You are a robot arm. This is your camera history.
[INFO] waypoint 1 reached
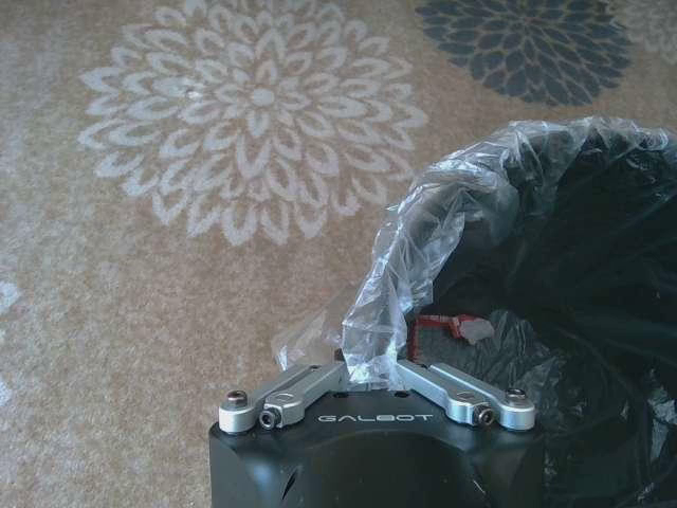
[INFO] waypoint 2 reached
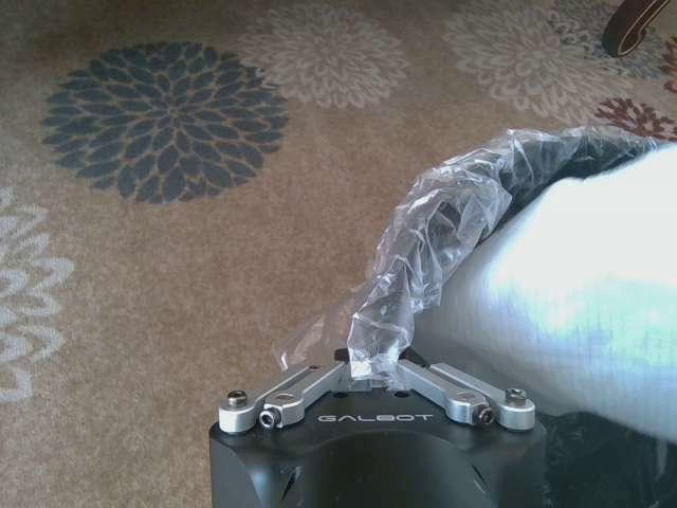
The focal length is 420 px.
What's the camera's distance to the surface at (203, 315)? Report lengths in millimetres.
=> 524
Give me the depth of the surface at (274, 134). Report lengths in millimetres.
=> 693
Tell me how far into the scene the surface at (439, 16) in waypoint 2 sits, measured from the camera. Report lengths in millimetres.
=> 959
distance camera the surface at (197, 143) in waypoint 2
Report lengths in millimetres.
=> 660
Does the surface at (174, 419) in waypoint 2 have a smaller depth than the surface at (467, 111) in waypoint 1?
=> Yes.
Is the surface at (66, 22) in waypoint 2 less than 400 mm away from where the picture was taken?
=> No.
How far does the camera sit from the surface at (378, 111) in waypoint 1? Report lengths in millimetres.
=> 579
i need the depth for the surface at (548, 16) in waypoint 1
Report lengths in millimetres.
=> 715
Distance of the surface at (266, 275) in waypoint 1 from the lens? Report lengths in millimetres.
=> 464
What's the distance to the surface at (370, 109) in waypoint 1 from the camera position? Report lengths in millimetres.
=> 579
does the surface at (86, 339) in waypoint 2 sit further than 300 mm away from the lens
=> Yes.
